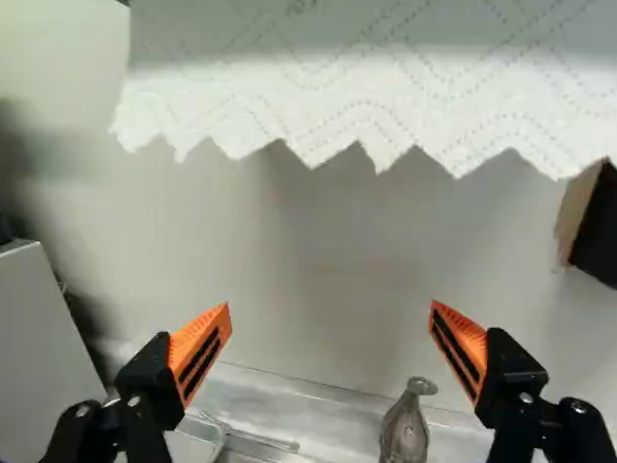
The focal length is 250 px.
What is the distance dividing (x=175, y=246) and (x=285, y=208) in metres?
0.18

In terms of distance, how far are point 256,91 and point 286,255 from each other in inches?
10.02

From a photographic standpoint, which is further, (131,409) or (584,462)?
(131,409)

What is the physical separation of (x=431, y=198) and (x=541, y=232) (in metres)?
0.11

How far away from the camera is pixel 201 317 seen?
15.7 centimetres

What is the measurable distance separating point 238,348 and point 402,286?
28.1 cm

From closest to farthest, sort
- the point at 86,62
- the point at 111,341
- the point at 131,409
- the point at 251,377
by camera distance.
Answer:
the point at 131,409
the point at 86,62
the point at 251,377
the point at 111,341

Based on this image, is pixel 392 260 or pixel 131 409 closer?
pixel 131 409

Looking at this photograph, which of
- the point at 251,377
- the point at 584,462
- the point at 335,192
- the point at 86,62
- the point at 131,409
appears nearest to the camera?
the point at 584,462

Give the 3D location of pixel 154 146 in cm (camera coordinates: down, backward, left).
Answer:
(-10.4, -33.5, 18.9)

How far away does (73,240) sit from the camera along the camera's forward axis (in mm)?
435

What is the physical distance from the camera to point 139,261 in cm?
40.8

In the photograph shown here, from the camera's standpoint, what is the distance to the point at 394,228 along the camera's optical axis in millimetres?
279

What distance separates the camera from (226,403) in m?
0.42

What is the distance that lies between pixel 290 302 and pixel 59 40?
431 mm

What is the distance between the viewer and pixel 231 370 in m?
0.42

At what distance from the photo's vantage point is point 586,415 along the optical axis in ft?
0.27

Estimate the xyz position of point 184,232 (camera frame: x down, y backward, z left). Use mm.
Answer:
(2, -365, 170)

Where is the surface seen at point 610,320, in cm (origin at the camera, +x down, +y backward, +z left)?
(9.7, -23.8, -32.9)

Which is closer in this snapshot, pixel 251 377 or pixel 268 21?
pixel 268 21

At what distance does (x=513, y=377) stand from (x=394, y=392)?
0.31 metres

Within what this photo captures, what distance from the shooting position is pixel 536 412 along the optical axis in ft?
0.28

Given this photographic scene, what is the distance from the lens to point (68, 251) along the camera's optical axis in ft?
1.47
